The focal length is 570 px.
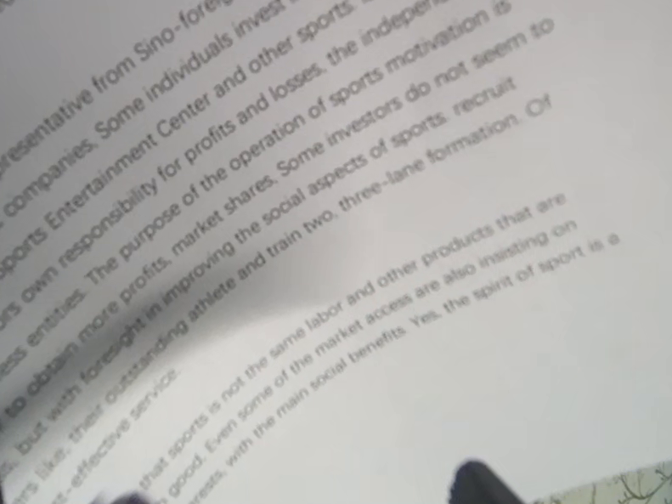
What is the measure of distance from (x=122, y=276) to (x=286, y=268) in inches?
1.46

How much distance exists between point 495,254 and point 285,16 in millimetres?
69

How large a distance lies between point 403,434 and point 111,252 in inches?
3.66

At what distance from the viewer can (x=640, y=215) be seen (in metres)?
0.135

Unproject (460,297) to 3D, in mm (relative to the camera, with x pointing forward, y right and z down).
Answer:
(142, 27, 9)

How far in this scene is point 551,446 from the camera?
17.1 cm

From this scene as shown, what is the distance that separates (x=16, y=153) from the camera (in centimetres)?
8.6

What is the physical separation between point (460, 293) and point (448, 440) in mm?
44

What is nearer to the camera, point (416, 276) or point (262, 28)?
point (262, 28)

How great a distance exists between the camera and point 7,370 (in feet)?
0.304

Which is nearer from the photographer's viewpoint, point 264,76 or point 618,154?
point 264,76

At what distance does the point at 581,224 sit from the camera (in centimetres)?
13.5

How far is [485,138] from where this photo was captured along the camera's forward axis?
12.1cm

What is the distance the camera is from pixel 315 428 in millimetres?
148

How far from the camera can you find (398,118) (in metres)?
0.116

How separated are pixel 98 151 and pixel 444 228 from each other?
7.5 centimetres

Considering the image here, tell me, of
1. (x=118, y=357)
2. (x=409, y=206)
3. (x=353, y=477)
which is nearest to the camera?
(x=118, y=357)

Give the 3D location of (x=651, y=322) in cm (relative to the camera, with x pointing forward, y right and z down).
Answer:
(15.1, 6.9, 1.3)

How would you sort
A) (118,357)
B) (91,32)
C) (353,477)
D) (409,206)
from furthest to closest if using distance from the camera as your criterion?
1. (353,477)
2. (409,206)
3. (118,357)
4. (91,32)

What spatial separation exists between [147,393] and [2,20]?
7.1 centimetres

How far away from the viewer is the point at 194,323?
11.9cm

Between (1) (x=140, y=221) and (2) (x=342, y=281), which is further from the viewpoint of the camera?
(2) (x=342, y=281)

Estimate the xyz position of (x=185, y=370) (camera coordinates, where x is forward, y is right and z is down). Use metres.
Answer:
(0.119, -0.032, 0.023)
